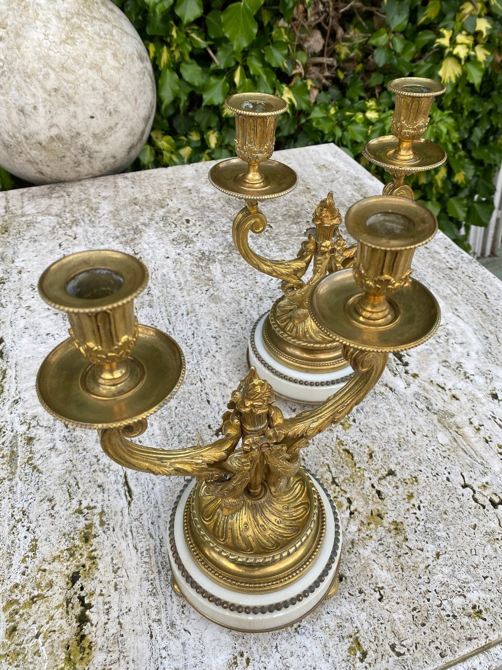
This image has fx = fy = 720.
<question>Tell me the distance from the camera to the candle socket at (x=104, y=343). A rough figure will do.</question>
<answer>347 mm</answer>
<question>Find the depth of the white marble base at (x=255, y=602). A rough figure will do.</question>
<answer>475 mm</answer>
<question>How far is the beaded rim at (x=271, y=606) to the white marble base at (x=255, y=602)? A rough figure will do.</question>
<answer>12 mm</answer>
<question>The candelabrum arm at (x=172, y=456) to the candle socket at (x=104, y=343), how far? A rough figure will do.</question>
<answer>104 mm</answer>
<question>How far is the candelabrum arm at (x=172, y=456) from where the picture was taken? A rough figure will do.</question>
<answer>423 mm</answer>
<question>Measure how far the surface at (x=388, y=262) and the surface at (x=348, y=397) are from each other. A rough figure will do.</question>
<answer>103 mm</answer>
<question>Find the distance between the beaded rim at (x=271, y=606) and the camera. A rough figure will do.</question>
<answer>476 mm</answer>
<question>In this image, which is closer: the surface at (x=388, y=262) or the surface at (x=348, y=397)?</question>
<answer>the surface at (x=388, y=262)</answer>
